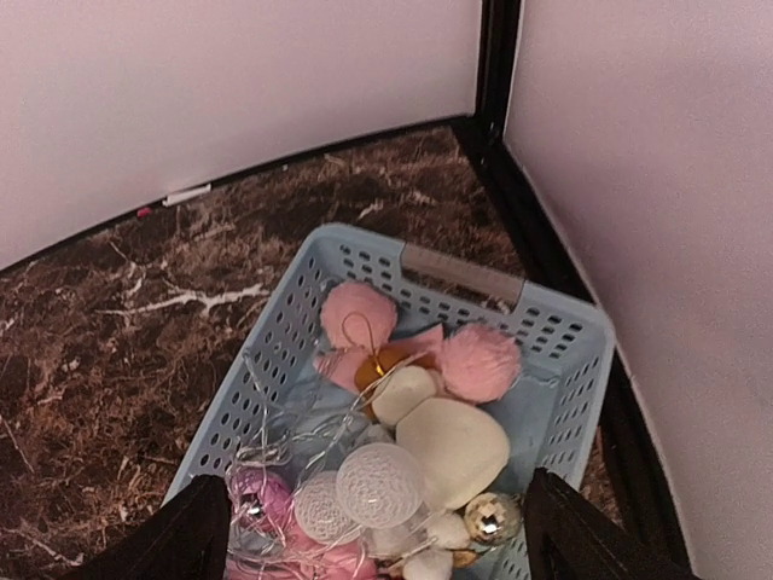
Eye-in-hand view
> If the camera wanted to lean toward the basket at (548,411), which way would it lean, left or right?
right
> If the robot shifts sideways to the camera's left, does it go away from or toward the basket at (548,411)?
away from
